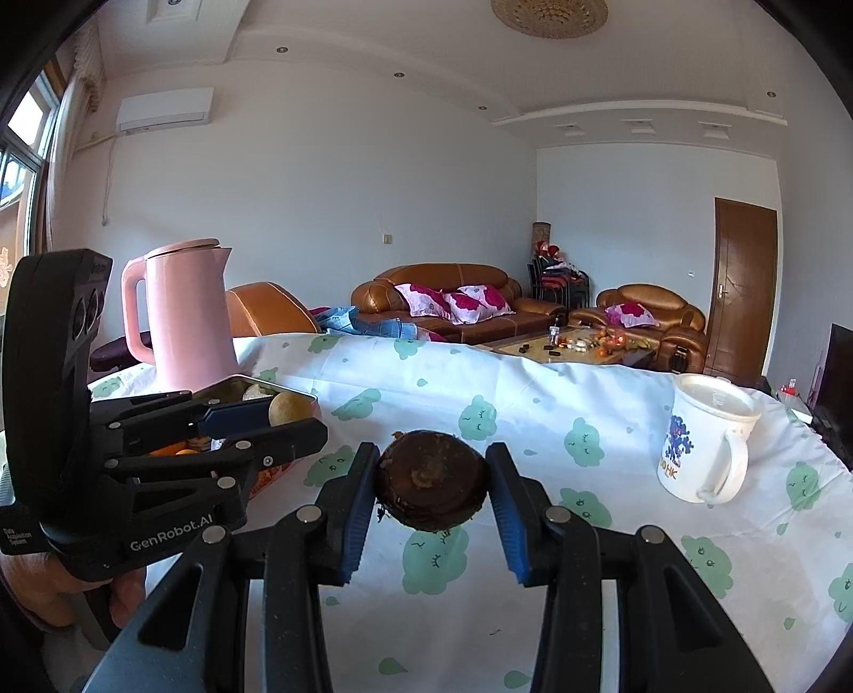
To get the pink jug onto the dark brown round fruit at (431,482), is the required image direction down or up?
Down.
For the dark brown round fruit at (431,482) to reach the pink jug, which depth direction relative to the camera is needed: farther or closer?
Farther.
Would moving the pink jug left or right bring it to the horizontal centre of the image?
Right.
